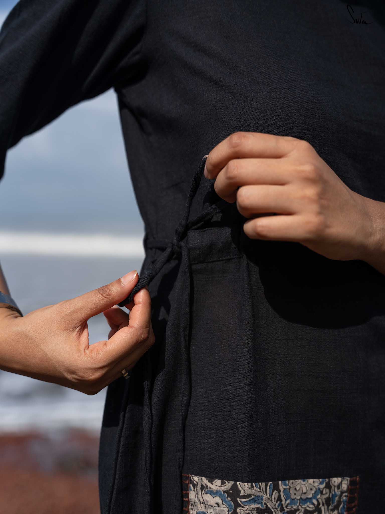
I'd like the distance from the camera to the knotted fabric tie near (177, 238). -> About 427mm
